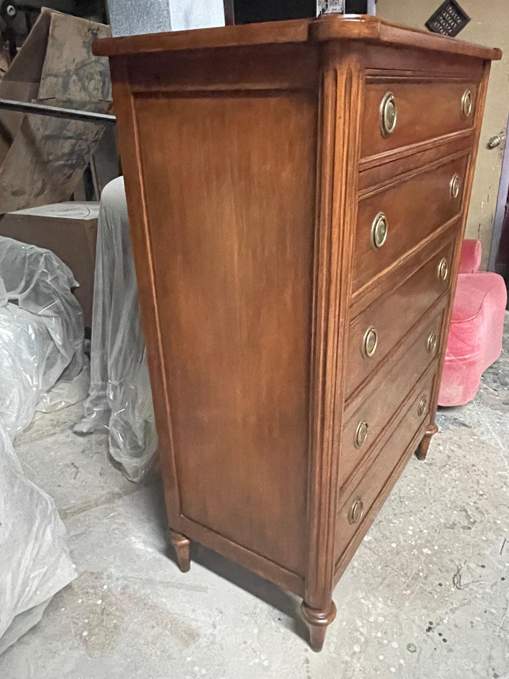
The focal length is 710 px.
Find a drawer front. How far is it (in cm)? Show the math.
Position in the image: (378, 472)
Opposite edges: (336, 557), (431, 377)
Size in the image = sqrt((431 - 336)^2 + (557 - 377)^2) = 204 px
Actual size ≈ 48.4 cm
Distance from the camera = focal length * actual size / size in the image = 710 * 48.4 / 204 = 168.5 cm
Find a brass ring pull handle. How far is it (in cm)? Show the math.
Position in the image: (388, 115)
Opposite edges: (387, 136), (389, 92)
Size in the image = sqrt((389 - 387)^2 + (136 - 92)^2) = 44 px
Actual size ≈ 7.6 cm
Distance from the camera = focal length * actual size / size in the image = 710 * 7.6 / 44 = 122.6 cm
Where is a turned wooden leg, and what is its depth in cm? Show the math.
Position in the image: (317, 623)
Opposite edges: (315, 652), (318, 608)
Size in the image = sqrt((318 - 315)^2 + (652 - 608)^2) = 44 px
Actual size ≈ 9.6 cm
Distance from the camera = focal length * actual size / size in the image = 710 * 9.6 / 44 = 154.9 cm
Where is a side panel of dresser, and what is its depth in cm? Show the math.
Position in the image: (152, 245)
Opposite edges: (213, 53), (254, 571)
Size in the image = sqrt((254 - 213)^2 + (571 - 53)^2) = 520 px
Actual size ≈ 100.7 cm
Distance from the camera = focal length * actual size / size in the image = 710 * 100.7 / 520 = 137.5 cm
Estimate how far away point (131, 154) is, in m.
1.34
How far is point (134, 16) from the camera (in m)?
1.46
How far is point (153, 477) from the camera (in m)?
2.13
